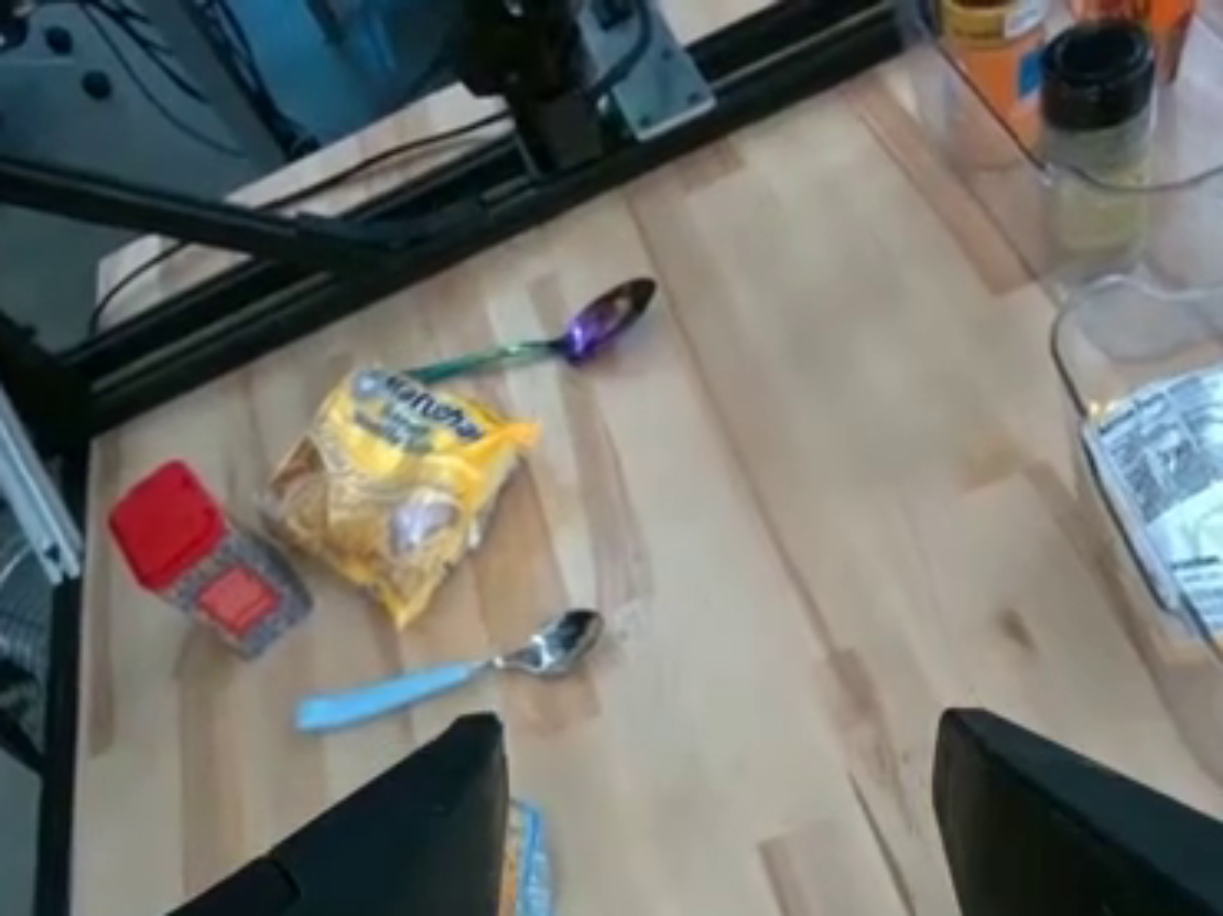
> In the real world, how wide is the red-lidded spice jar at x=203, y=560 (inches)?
1.8 inches wide.
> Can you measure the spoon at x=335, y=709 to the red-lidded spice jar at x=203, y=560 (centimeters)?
Close to 9.0 centimeters.
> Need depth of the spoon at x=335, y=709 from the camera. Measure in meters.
0.503 meters, roughly.
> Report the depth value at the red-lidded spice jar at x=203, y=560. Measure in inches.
Maybe 19.3 inches.
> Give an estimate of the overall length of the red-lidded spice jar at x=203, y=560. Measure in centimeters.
Probably 9.6 centimeters.
